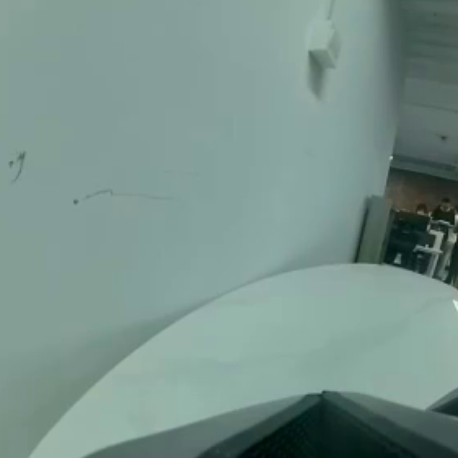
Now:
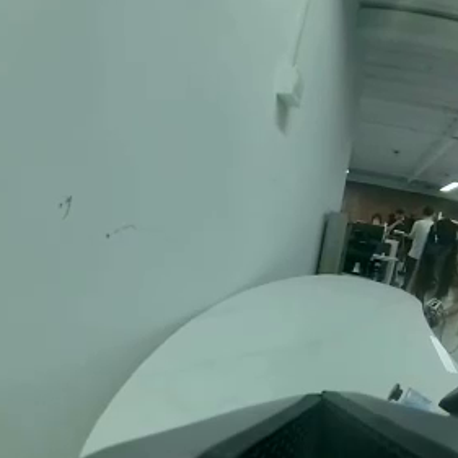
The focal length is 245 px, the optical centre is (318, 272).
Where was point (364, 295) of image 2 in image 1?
[399, 289]
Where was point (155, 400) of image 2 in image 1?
[120, 413]
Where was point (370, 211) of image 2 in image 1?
[415, 200]
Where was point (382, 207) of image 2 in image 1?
[427, 197]
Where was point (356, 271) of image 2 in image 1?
[397, 262]
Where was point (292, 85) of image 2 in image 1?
[327, 41]
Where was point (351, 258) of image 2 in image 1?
[393, 248]
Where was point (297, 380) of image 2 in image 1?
hidden
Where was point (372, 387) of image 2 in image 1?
hidden
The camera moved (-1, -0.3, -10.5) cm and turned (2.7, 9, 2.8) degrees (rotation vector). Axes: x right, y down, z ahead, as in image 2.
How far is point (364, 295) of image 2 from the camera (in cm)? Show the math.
Same point in image 1: (399, 289)
Lens distortion: small
Without the rotation = (399, 289) rotated by (-2.7, -9, -2.8) degrees = (359, 297)
Shift in x = 359 − 364 = -5 px, too small to triangulate
Depth by eye ≈ 83.8 cm
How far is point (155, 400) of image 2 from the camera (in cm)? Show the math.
Same point in image 1: (120, 413)
Lens distortion: too large to triangulate
Depth by eye ≈ 24.3 cm
